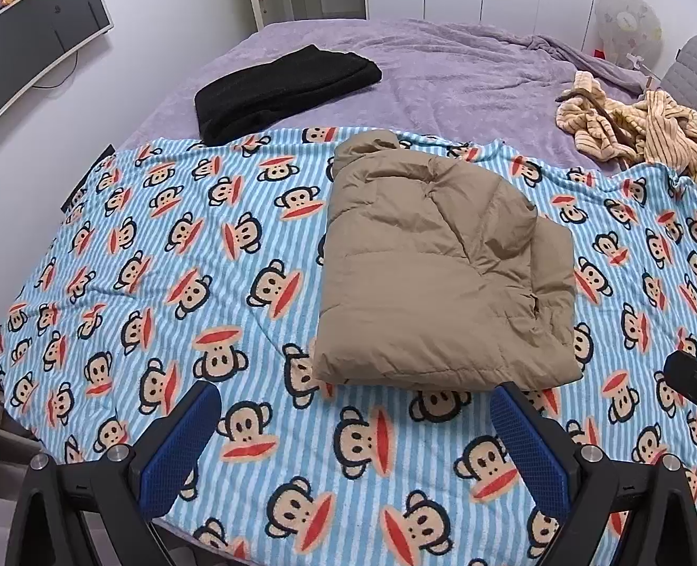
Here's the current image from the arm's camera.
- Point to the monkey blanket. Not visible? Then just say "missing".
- (x=140, y=273)
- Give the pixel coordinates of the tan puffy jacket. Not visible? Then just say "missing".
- (x=444, y=267)
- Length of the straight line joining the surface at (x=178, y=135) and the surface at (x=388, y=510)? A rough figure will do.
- 87 cm
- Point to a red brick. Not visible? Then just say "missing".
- missing
